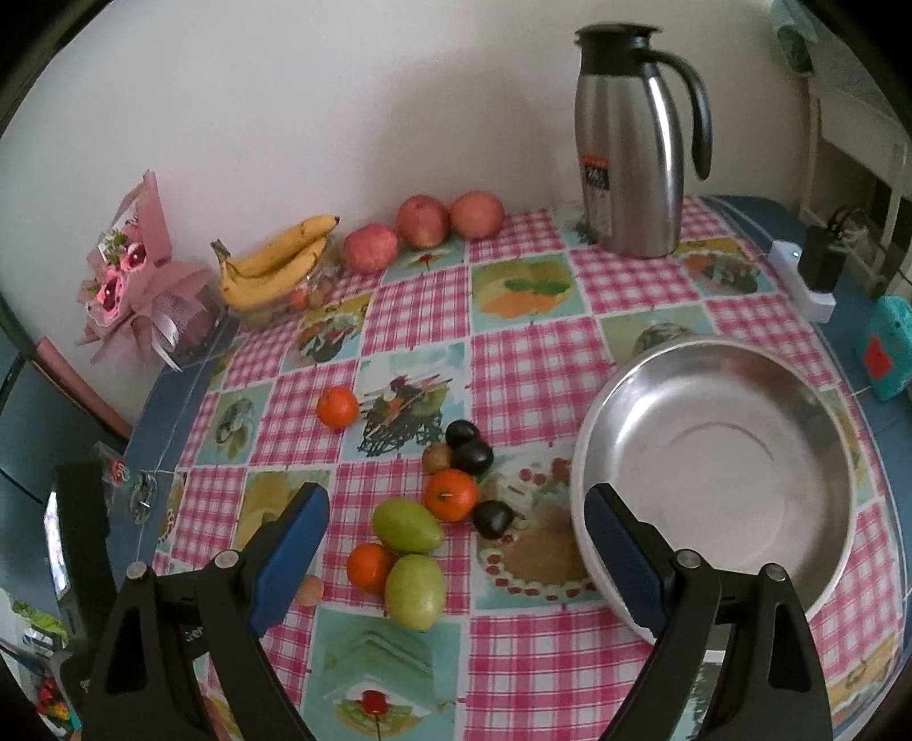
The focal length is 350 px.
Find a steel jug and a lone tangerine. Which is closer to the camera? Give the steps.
Steel jug: at (627, 159), depth ≈ 26.0 cm
Lone tangerine: at (338, 407), depth ≈ 29.8 cm
Depths: 26.0 < 29.8
Closer: steel jug
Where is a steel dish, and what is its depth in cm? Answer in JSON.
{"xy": [741, 365], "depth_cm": 20.9}
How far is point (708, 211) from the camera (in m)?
0.358
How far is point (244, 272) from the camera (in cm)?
44.2
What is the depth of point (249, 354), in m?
0.444
